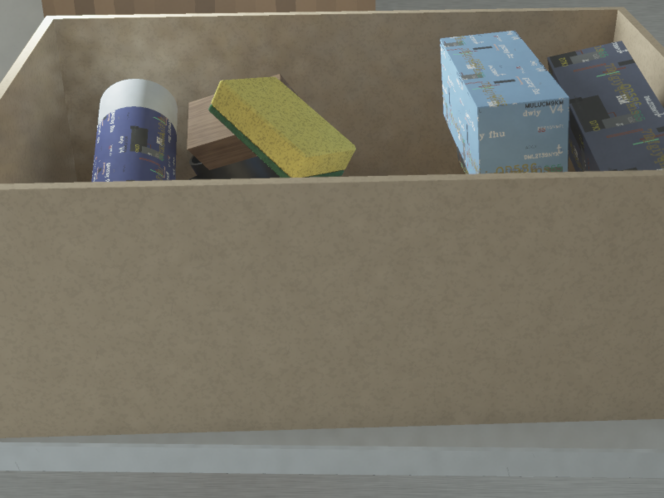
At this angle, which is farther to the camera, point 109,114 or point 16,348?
point 109,114

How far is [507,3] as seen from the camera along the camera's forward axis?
4237mm

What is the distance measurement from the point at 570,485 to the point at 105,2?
1.381 m

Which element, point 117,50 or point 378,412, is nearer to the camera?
point 378,412

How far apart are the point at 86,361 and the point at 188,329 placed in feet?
0.275

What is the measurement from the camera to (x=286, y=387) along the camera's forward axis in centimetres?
78.9

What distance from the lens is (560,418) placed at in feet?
2.677

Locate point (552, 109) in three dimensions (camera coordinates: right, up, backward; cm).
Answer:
(16.8, 10.6, -76.9)

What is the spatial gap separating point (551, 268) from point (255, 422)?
0.263m

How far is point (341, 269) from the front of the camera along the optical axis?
0.737m

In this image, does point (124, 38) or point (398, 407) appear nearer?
point (398, 407)

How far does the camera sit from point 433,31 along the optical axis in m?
1.054

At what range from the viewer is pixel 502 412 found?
811 millimetres

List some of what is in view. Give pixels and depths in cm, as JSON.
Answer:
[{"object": "sponge", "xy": [280, 128], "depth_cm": 82.2}]

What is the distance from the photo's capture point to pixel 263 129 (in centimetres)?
82.4

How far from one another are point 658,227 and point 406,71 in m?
0.417

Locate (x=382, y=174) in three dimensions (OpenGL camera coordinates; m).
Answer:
(0.056, 0.083, -1.135)

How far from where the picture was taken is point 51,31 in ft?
3.347
